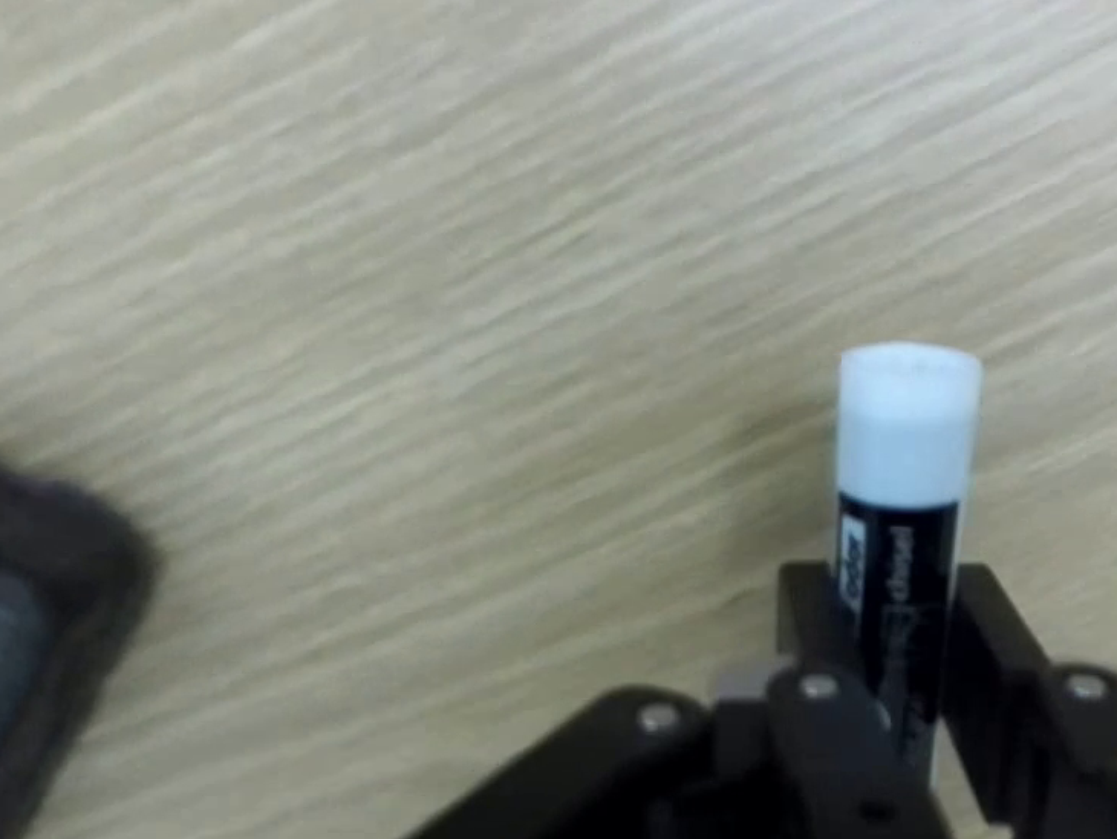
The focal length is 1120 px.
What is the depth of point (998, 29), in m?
0.170
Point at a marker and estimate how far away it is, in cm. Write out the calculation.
Position in the image: (911, 381)
Opposite edges: (834, 551), (953, 562)
Apparent size = √((953 − 834)² + (562 − 551)²) = 120 px
Real size ≈ 1.6 cm
Depth = focal length × real size / apparent size = 1120 × 1.6 / 120 = 14.9 cm
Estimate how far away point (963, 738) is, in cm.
15.7
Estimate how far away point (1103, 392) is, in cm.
18.7
